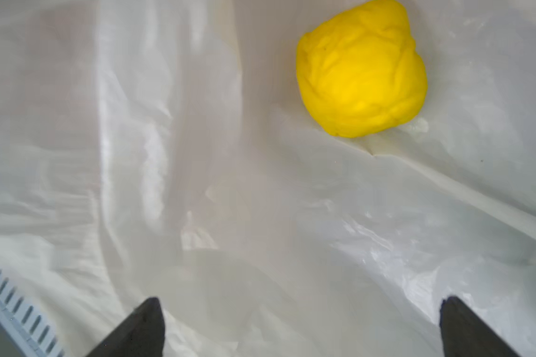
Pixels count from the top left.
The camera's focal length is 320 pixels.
The yellow fruit at (360, 67) is the target; the vertical direction the plastic bag at (379, 227) needs to travel in the image is up.
From the camera's view, the yellow fruit at (360, 67) is located, with respect to the hand, on the right.
The plastic bag at (379, 227) is out of line with the gripper, and to fix that it must be moved in the image to the left.
